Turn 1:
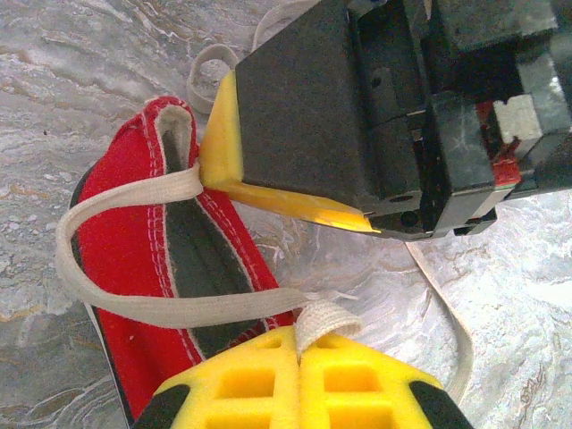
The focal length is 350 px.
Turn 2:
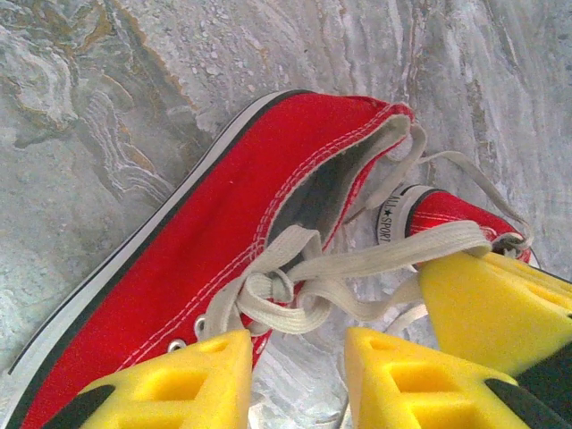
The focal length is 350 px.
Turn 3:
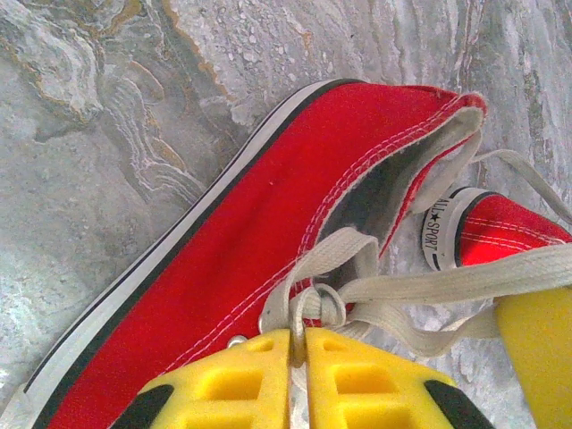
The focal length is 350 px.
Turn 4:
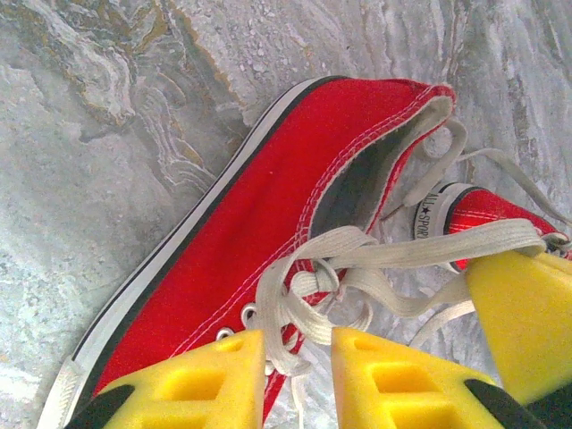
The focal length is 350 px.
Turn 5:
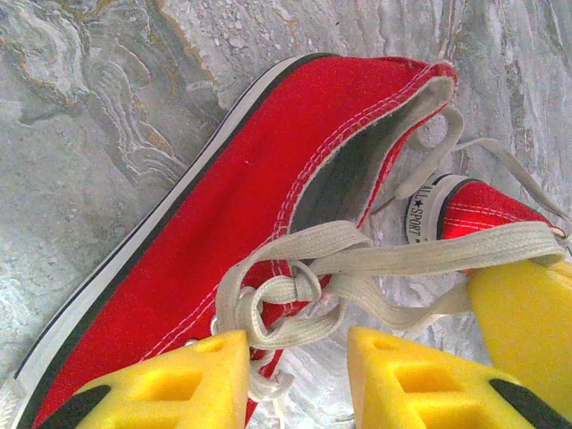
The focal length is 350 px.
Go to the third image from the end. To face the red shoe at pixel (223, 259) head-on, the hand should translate two centimetres to the left and one centimetre up.
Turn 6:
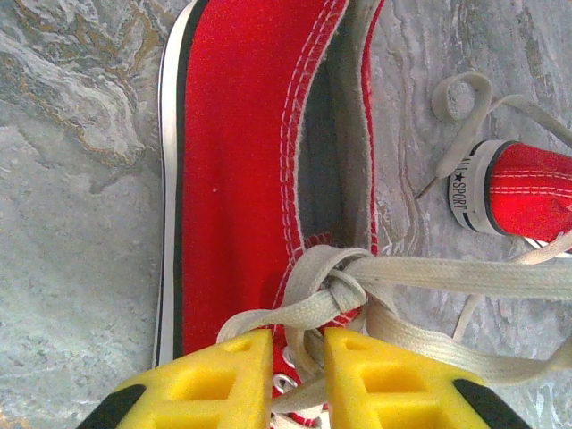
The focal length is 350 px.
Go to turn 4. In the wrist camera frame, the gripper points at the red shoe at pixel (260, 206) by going up.
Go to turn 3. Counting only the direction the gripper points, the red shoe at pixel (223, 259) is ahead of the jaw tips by three centimetres.
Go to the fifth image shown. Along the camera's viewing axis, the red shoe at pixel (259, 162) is thirteen centimetres out.
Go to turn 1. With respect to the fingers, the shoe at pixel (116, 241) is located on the left.
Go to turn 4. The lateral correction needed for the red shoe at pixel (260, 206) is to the left.
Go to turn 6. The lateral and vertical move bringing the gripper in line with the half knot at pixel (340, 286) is one centimetre to the right and two centimetres up.
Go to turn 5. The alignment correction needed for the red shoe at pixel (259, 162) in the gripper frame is one centimetre to the left and three centimetres up.
